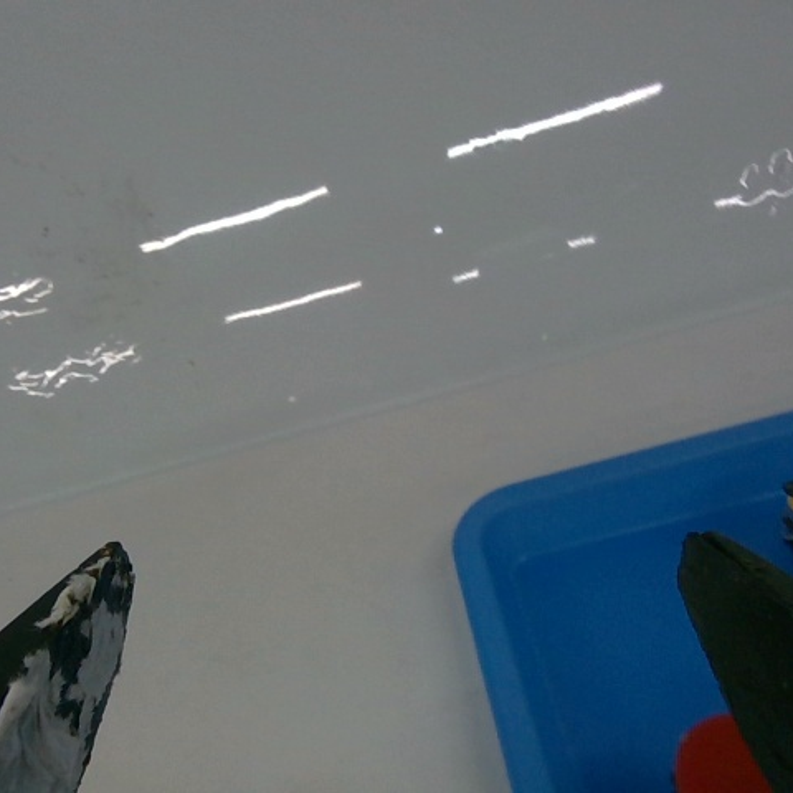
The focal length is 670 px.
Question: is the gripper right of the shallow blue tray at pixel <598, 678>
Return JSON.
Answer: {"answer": false}

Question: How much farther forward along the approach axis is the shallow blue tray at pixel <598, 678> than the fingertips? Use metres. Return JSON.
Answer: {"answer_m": 0.102}

